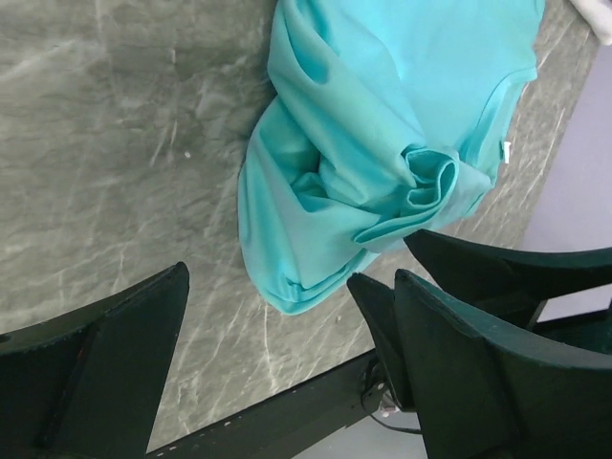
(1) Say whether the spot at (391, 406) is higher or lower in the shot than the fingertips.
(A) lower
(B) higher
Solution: A
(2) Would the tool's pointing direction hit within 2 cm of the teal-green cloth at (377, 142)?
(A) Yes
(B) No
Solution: B
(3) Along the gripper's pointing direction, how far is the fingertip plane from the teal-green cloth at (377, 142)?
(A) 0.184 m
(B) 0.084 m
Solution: B
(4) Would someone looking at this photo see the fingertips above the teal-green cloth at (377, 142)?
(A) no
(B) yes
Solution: A
